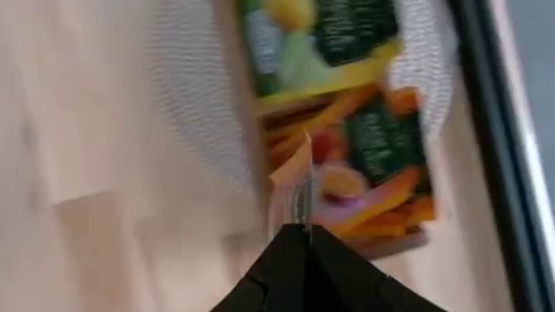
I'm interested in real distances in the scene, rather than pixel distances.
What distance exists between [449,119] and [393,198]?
4.64 inches

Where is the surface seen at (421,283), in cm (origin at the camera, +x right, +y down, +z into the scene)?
(9.6, 8.6, 27.2)

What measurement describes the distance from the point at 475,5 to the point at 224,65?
16.7 cm

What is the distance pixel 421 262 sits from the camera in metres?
0.27

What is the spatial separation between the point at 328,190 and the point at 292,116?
0.137 feet

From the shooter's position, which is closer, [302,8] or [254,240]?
[302,8]

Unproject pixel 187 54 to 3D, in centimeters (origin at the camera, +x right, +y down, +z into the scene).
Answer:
(-5.5, -6.2, 25.2)

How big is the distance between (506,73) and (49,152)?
0.29 meters

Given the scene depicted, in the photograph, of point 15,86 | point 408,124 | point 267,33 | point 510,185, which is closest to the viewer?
point 408,124

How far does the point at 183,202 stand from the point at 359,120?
0.12m

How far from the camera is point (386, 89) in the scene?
19.3cm

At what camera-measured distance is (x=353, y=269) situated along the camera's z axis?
0.08 m

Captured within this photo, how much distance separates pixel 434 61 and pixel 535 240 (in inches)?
5.35

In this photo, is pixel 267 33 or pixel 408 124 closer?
pixel 408 124

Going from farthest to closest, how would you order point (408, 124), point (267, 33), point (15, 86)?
point (15, 86), point (267, 33), point (408, 124)

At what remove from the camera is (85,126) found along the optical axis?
9.70 inches

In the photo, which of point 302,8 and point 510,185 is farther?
point 510,185

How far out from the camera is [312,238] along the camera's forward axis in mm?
95

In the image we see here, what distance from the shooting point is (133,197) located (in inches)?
9.78

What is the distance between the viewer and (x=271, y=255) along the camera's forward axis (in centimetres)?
8.2

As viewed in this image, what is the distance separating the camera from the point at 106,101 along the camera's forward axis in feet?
0.82

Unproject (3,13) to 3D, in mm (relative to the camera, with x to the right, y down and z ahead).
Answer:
(-165, -86, 243)

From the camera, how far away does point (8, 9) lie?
0.797 feet
